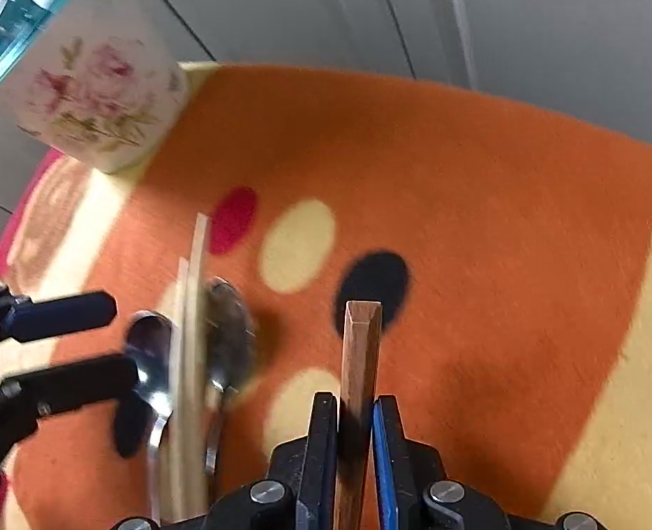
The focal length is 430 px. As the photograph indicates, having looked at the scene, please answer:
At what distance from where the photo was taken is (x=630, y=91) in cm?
36.3

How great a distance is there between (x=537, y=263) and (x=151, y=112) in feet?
0.743

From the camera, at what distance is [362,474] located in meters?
0.111

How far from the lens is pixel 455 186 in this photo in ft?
0.530

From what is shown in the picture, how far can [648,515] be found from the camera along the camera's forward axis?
3.54 inches

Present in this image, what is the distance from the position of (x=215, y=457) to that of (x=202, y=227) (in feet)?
0.340

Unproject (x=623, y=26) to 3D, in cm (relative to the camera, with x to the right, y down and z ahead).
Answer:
(28.5, -24.3, 29.8)

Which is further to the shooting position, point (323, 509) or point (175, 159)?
point (175, 159)

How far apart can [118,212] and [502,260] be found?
216 millimetres

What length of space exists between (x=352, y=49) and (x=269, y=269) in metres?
0.528

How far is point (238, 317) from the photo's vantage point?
161 mm

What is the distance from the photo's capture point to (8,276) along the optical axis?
0.285 meters

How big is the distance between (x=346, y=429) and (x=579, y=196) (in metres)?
0.118

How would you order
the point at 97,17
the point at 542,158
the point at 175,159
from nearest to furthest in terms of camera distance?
1. the point at 542,158
2. the point at 97,17
3. the point at 175,159

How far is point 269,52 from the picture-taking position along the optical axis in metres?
0.701

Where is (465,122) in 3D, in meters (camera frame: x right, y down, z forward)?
(0.059, -0.062, 0.171)

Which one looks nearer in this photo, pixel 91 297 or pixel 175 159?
pixel 91 297

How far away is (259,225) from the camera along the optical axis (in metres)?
0.191

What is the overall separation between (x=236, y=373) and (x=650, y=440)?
15.2 centimetres

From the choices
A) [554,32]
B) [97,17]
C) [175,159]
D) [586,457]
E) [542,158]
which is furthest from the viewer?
[554,32]

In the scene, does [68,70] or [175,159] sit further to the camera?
[175,159]

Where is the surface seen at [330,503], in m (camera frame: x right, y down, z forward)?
(0.001, 0.047, 0.076)

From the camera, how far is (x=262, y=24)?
2.049 ft
